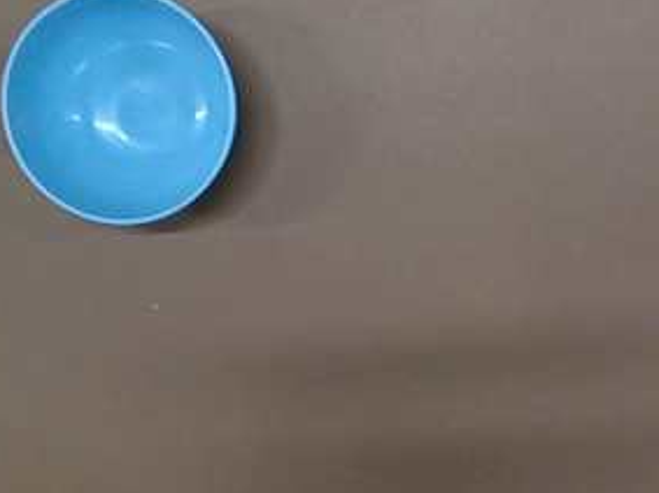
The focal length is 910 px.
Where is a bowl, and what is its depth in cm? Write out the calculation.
Pixel: (117, 84)
Edges: (3, 105), (236, 105)
Size in pixels = 236 - 3 = 233 px
Real size ~ 12.9 cm
Distance = focal length * real size / size in pixels = 910 * 12.9 / 233 = 50.4 cm
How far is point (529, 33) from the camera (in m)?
0.549
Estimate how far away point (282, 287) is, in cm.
56.9
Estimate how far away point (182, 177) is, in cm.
54.4
